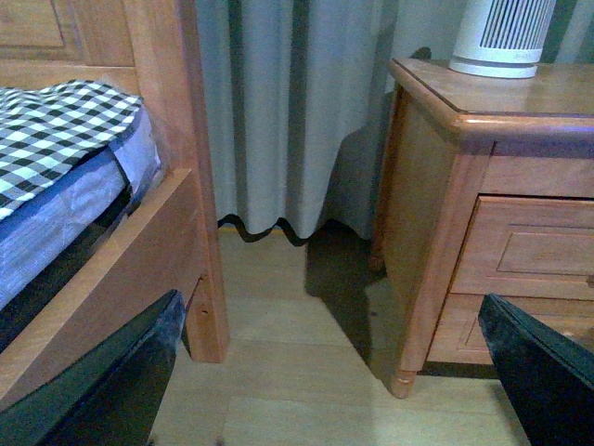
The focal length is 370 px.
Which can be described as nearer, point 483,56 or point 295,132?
point 483,56

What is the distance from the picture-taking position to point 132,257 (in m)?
0.330

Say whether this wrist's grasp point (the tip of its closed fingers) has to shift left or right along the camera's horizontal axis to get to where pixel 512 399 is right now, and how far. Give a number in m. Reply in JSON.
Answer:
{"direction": "right", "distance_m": 0.043}

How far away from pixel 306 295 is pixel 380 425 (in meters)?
0.313

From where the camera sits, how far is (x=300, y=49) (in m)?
0.761

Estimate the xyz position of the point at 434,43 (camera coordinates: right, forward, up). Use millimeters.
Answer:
(270, 720, 362)

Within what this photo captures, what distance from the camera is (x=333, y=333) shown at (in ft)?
2.431

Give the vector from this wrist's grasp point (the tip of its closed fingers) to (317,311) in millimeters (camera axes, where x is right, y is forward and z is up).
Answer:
(36, 687, -156)

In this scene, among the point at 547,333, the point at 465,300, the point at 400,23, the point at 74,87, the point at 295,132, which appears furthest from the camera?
the point at 295,132

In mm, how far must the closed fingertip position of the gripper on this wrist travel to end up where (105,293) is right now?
248

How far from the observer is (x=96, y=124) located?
13.26 inches

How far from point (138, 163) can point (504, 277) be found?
461mm

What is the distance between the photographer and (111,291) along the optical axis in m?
0.298

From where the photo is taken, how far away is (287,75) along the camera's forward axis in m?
0.812

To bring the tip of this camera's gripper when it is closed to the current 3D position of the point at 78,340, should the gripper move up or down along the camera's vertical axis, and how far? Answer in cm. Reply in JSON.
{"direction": "down", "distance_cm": 5.7}

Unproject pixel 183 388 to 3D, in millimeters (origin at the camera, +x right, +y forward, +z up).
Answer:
(-194, 629, -274)

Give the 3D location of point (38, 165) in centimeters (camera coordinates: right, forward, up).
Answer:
(-18.8, 26.8, 4.6)

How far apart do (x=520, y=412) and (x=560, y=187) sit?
408mm

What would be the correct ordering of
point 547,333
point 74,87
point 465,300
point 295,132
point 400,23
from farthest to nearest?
point 295,132 > point 400,23 > point 465,300 > point 74,87 > point 547,333

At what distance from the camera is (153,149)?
1.396 feet

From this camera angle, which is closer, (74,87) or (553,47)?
(74,87)

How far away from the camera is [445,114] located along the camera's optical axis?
1.276ft

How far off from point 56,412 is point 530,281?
53.8 centimetres

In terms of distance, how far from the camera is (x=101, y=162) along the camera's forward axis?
0.329m

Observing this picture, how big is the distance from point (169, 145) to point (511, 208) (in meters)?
0.415

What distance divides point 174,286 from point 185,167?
0.150 metres

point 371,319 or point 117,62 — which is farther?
point 371,319
